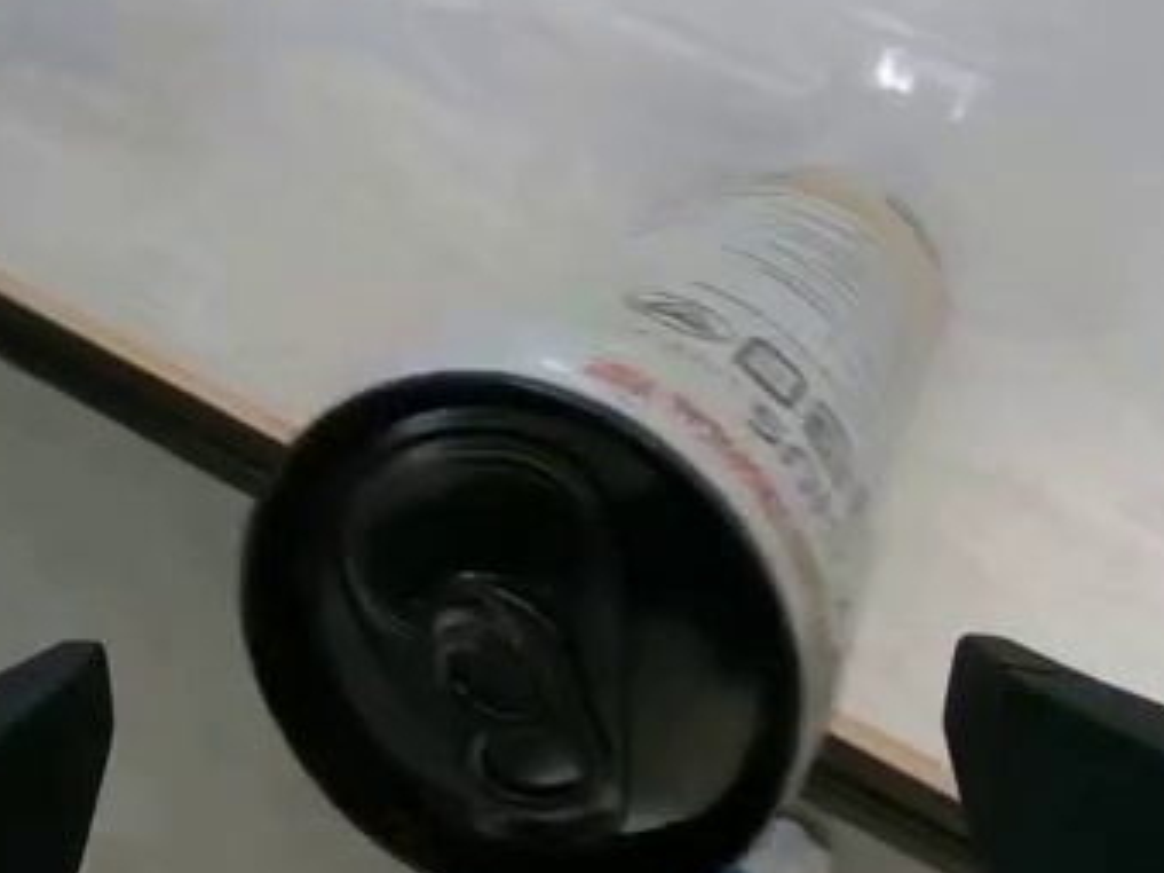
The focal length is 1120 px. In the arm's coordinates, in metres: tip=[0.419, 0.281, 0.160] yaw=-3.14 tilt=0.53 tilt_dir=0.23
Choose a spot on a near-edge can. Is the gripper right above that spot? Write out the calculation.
Near-edge can: pixel (602, 551)
Going straight down, the gripper lands at: (556, 704)
Gap right in the picture ≈ 0.003 m
Gap up in the picture ≈ 0.019 m
Picture right, in the arm's axes = (cos(yaw), sin(yaw)) = (cos(-3.14), sin(-3.14)) = (-1.000, -0.002)
Picture up, in the arm's axes = (-sin(yaw), cos(yaw)) = (0.002, -1.000)
Move = gap right * picture right + gap up * picture up = 0.003 * (-1.000, -0.002) + 0.019 * (0.002, -1.000) = (-0.003, -0.019) m
New position = tip + move = (0.419, 0.281) + (-0.003, -0.019) = (0.416, 0.262) m
Distance to move = sqrt((-0.003)^2 + (-0.019)^2) = 0.019 m
Lined up (within 0.02 m)? 0.019 < 0.02, so yes
